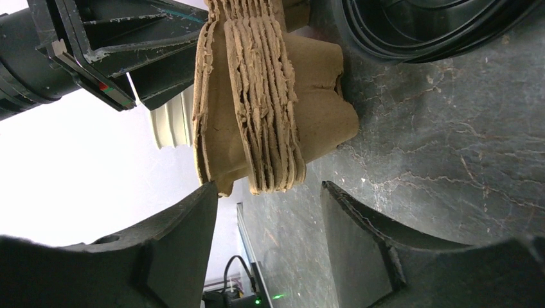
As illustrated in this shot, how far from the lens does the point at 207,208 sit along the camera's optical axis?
0.125m

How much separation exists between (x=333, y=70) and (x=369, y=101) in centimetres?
2.8

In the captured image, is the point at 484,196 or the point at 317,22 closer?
the point at 484,196

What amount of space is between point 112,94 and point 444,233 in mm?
216

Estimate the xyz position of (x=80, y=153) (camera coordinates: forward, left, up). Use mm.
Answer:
(629, 436, 5)

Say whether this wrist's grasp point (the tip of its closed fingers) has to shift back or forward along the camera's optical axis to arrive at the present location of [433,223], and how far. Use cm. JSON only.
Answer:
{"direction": "back", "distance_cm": 1.8}

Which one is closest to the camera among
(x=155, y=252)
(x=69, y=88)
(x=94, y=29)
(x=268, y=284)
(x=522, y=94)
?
(x=155, y=252)

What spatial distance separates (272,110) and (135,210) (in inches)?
27.87

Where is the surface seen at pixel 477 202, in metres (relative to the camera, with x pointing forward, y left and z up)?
(0.109, -0.082, -0.019)

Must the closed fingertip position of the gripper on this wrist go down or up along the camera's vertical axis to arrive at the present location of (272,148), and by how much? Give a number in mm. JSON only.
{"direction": "up", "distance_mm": 20}

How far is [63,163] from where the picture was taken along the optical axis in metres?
0.628

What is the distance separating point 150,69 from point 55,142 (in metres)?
0.553

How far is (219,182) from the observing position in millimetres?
148

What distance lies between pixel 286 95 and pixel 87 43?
11.8 centimetres

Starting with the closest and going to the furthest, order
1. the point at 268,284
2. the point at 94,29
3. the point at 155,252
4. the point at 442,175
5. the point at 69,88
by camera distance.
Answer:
1. the point at 155,252
2. the point at 442,175
3. the point at 94,29
4. the point at 69,88
5. the point at 268,284

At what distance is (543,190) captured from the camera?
0.088m

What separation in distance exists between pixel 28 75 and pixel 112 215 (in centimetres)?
62.7

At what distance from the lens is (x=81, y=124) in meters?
0.606

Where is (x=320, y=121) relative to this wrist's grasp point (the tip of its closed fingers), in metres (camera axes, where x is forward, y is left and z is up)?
(0.003, -0.029, 0.035)

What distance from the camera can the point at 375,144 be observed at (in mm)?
166

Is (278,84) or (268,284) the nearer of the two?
(278,84)

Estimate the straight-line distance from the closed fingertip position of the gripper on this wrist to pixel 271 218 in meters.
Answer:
0.298

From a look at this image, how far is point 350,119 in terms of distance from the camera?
0.164 metres

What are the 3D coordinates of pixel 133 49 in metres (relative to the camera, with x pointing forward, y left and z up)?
(0.165, 0.082, 0.063)

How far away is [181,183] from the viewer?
0.734 meters

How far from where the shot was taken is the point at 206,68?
0.137m

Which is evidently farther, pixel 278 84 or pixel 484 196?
pixel 278 84
